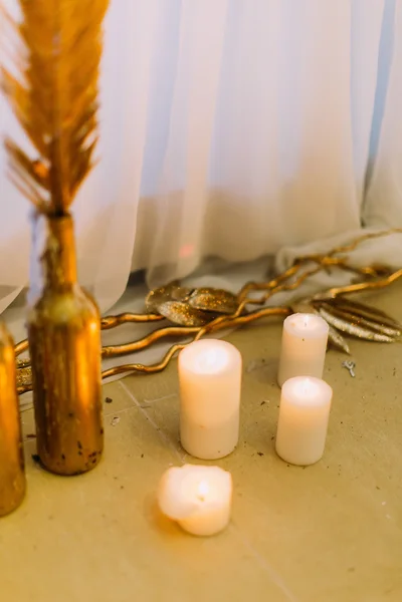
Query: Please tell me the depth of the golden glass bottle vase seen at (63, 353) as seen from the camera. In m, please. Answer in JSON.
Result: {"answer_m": 1.065}
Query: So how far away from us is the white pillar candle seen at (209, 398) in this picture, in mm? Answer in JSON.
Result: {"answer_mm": 1147}
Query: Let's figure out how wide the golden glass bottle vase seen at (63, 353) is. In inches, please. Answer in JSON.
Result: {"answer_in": 2.9}
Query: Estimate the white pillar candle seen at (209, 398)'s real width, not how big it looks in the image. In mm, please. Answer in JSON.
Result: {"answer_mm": 68}
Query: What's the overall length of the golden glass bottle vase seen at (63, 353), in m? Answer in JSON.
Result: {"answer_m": 0.274}
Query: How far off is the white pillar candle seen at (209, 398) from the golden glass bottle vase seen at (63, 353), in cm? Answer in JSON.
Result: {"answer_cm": 18.3}
